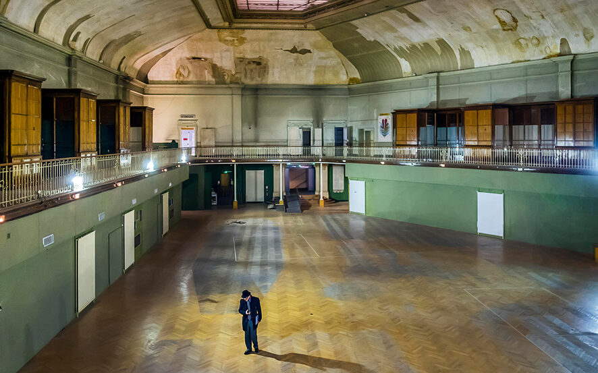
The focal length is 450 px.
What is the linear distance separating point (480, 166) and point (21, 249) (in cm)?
1806

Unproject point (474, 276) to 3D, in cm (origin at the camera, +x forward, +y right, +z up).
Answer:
(1485, 578, -297)

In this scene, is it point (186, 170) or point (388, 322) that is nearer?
point (388, 322)

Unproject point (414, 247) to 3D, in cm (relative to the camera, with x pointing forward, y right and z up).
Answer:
(1927, 494, -259)

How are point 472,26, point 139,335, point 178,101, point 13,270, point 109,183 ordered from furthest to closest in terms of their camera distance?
1. point 178,101
2. point 472,26
3. point 109,183
4. point 139,335
5. point 13,270

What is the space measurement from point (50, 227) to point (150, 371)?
366cm

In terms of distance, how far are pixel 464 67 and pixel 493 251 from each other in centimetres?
1060

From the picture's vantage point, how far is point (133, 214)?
16.6 metres

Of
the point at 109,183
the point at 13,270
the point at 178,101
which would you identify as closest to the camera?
the point at 13,270

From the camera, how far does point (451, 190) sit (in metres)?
23.2

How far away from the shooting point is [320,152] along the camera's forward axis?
3186cm

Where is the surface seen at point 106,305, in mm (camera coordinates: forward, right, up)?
(12352, -5250, -3248)

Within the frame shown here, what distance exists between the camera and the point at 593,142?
59.4 feet

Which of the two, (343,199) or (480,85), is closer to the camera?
(480,85)

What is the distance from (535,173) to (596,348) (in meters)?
10.2

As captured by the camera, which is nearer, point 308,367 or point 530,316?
point 308,367

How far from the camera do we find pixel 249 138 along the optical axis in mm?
32094

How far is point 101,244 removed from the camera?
43.8 feet

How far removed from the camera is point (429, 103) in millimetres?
26078

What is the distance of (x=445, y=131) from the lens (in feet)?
84.2

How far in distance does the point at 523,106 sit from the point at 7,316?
21.4 m

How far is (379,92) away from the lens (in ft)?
96.8

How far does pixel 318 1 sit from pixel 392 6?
410 centimetres
